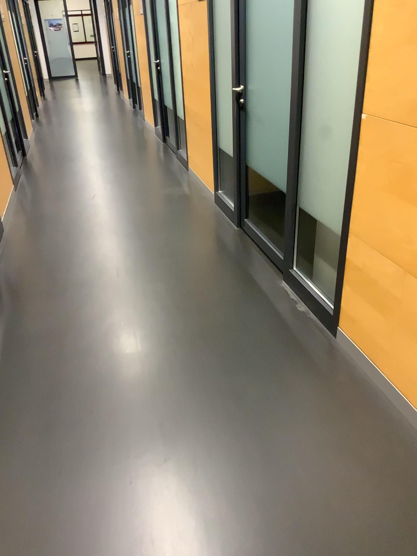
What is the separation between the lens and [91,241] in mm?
3482

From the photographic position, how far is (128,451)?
174cm

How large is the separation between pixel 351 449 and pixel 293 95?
5.49ft

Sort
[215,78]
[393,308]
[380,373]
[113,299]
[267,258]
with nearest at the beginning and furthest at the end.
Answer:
[393,308]
[380,373]
[113,299]
[267,258]
[215,78]

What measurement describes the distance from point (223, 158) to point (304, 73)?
147cm

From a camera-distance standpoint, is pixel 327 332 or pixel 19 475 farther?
pixel 327 332

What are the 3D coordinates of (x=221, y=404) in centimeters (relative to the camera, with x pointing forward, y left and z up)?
(194, -6, -55)

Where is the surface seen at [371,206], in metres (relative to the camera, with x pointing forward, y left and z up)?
(1.81, -0.64, 0.26)

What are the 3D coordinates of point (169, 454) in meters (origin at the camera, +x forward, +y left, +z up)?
(1.72, 0.14, -0.68)

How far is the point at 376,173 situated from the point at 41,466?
1.66 meters

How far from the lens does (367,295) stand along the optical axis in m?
1.96

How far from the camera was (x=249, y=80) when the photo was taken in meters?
3.05

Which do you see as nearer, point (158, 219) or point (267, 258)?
point (267, 258)

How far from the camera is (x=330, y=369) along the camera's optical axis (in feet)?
6.86

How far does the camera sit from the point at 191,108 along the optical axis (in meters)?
4.39

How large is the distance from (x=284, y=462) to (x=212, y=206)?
2692 millimetres

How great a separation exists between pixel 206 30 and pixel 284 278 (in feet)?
7.16

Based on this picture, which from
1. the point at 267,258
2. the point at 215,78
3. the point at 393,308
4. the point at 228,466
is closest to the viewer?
the point at 228,466

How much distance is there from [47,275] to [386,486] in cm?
232

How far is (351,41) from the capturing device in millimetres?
1764

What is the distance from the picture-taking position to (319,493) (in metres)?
1.55

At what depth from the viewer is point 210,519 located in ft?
4.86
